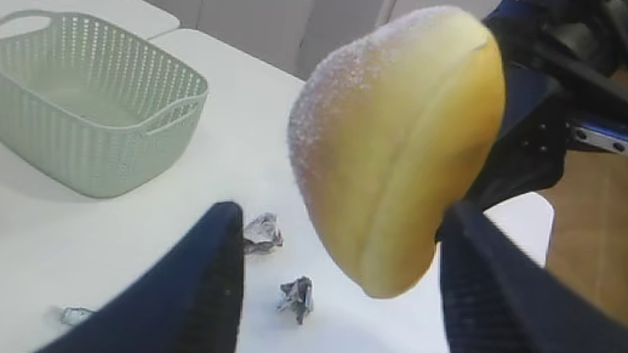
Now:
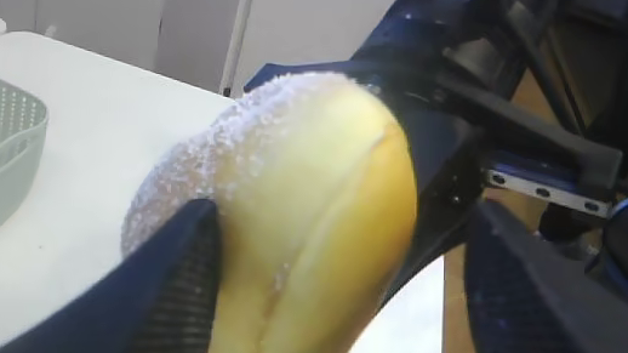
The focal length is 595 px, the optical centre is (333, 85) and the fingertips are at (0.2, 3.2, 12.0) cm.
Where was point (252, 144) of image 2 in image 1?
[393, 42]
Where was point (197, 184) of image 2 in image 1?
[352, 70]
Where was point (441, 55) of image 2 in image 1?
[541, 29]
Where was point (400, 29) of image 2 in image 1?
[509, 7]
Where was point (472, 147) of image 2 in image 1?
[560, 102]
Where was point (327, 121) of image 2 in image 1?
[445, 29]
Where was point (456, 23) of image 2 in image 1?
[558, 9]
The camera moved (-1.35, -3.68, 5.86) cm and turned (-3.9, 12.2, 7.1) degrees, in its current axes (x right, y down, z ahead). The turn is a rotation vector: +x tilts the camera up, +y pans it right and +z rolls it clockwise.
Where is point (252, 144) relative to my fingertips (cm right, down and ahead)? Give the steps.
In image 1: (393, 42)
Lens distortion: small
Without the rotation = (393, 42) rotated by (3.9, -12.2, -7.1) degrees = (258, 2)
Shift in y = 2 − 144 = -142 px
Pixels from centre = 2 − 85 = -83 px
Depth = (focal length × move down − pixels from centre × move ahead) / shift = (595 × (-3.68) − (-83) × 5.86) / (-142) = (-2189.6 − (-486.38)) / (-142) = -1703.22 / (-142) = 12.0 cm
Right of the camera = (x − centre x) × depth / focal length = (252 − 333) × 12.0 / 595 = -1.6 cm
Down from the camera = (y − centre y) × depth / focal length = (144 − 85) × 12.0 / 595 = 1.2 cm
Offset = (right, down, depth) − fingertips = (-1.6, 1.2, 12.0) − (0.2, 3.2, 12.0) = (-1.8, -2.0, 0.0) cm
Between the fingers? no
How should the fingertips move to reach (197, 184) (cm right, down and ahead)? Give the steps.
In image 1: (352, 70)
Lens distortion: small
Without the rotation = (352, 70) rotated by (3.9, -12.2, -7.1) degrees = (220, 34)
Shift in y = 34 − 184 = -150 px
Pixels from centre = 34 − 85 = -51 px
Depth = (focal length × move down − pixels from centre × move ahead) / shift = (595 × (-3.68) − (-51) × 5.86) / (-150) = (-2189.6 − (-298.86)) / (-150) = -1890.74 / (-150) = 12.6 cm
Right of the camera = (x − centre x) × depth / focal length = (197 − 333) × 12.6 / 595 = -2.9 cm
Down from the camera = (y − centre y) × depth / focal length = (184 − 85) × 12.6 / 595 = 2.1 cm
Offset = (right, down, depth) − fingertips = (-2.9, 2.1, 12.6) − (0.2, 3.2, 12.0) = (-3.1, -1.1, 0.6) cm
Between the fingers? maybe
